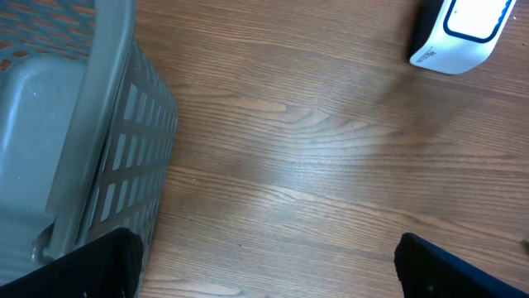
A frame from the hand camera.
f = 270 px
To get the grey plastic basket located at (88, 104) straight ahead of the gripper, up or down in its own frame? Up.
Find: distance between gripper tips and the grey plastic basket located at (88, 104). 95 millimeters.
